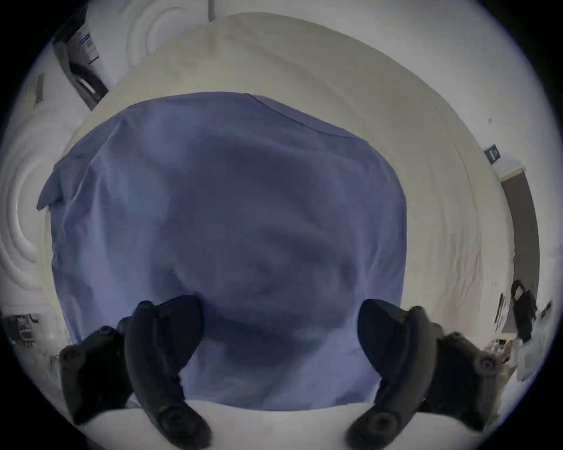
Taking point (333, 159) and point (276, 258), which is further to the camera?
point (333, 159)

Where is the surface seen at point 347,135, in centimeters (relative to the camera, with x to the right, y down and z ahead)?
(7.1, -9.8, 15.4)

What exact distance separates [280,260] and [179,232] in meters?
0.076

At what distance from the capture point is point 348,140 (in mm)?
153

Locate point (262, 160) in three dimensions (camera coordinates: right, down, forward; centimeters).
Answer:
(-1.5, -5.2, 12.4)

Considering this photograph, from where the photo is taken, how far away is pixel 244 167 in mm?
122

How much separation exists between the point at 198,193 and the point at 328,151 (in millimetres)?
121

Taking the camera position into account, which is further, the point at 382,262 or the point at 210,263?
the point at 382,262

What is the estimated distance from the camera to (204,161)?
116mm

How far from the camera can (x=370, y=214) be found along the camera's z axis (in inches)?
5.76

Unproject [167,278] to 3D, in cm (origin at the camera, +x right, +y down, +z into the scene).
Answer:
(-8.2, 3.8, 9.7)

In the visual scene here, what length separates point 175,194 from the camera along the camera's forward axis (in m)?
0.106

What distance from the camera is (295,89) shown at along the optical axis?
15.7 centimetres

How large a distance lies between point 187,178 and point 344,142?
0.151 meters

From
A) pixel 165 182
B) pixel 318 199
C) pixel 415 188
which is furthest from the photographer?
pixel 415 188

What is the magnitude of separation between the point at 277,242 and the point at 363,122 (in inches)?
7.02

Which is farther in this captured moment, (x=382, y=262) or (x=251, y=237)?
(x=382, y=262)

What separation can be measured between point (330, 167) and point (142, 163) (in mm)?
167

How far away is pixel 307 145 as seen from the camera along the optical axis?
0.142 meters

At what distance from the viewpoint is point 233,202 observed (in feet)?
0.383

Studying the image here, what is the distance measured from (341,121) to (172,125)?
0.572 ft

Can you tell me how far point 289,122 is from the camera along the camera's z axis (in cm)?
14.3

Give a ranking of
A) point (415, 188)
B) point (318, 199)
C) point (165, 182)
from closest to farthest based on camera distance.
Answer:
point (165, 182) → point (318, 199) → point (415, 188)
